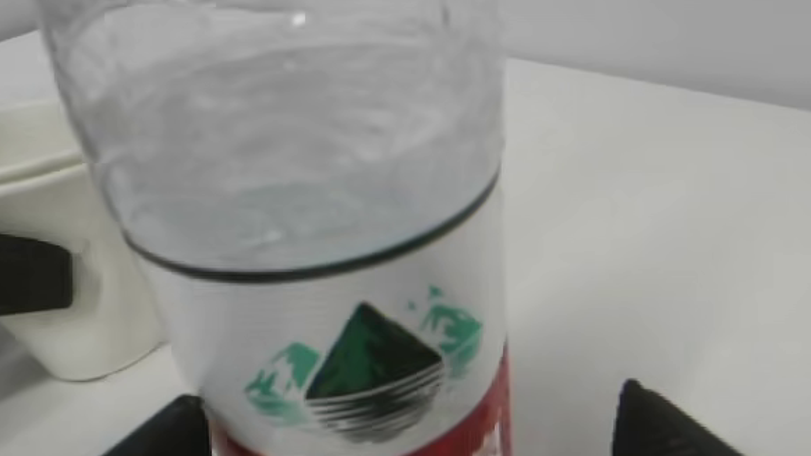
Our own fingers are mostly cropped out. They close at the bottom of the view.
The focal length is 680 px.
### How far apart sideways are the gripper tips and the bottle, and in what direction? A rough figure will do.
Left 15 mm

